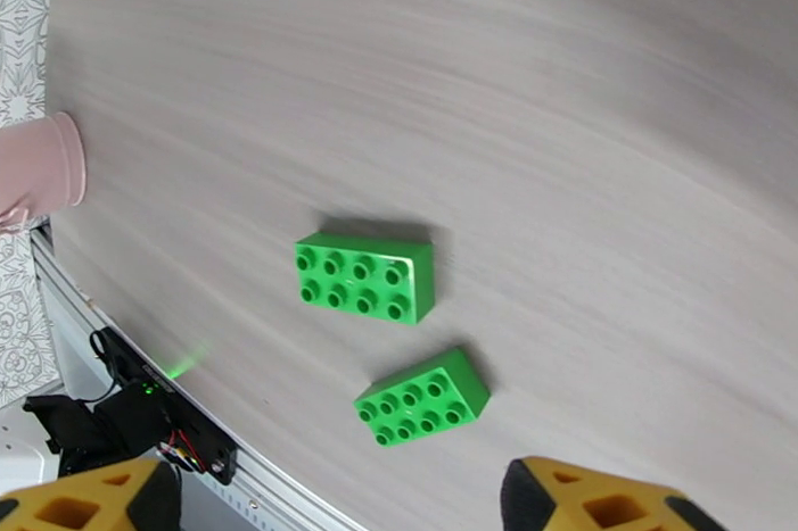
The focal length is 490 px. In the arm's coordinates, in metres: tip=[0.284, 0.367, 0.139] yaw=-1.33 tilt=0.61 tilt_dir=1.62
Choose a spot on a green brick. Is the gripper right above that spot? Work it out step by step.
Green brick: at (381, 279)
Where the gripper would land: (528, 279)
Error right in the picture ≈ -0.059 m
Error up in the picture ≈ -0.007 m
Picture right, in the arm's axes = (cos(yaw), sin(yaw)) = (cos(-1.33), sin(-1.33)) = (0.238, -0.971)
Picture up, in the arm's axes = (-sin(yaw), cos(yaw)) = (0.971, 0.238)
Move = error right · picture right + error up · picture up = -0.059 · (0.238, -0.971) + (-0.007) · (0.971, 0.238) = (-0.021, 0.056) m
Goal = tip + move = (0.284, 0.367) + (-0.021, 0.056) = (0.263, 0.423) m
Distance to move = √((-0.021)² + 0.056²) = 0.060 m
Lined up (within 0.02 m)? 0.060 ≥ 0.02, so no
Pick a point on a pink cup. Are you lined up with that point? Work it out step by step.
Pink cup: at (27, 168)
Where the gripper would land: (528, 279)
Error right in the picture ≈ -0.369 m
Error up in the picture ≈ 0.030 m
Picture right, in the arm's axes = (cos(yaw), sin(yaw)) = (cos(-1.33), sin(-1.33)) = (0.238, -0.971)
Picture up, in the arm's axes = (-sin(yaw), cos(yaw)) = (0.971, 0.238)
Move = error right · picture right + error up · picture up = -0.369 · (0.238, -0.971) + 0.030 · (0.971, 0.238) = (-0.059, 0.365) m
Goal = tip + move = (0.284, 0.367) + (-0.059, 0.365) = (0.225, 0.732) m
Distance to move = √((-0.059)² + 0.365²) = 0.370 m
Lined up (within 0.02 m)? 0.370 ≥ 0.02, so no
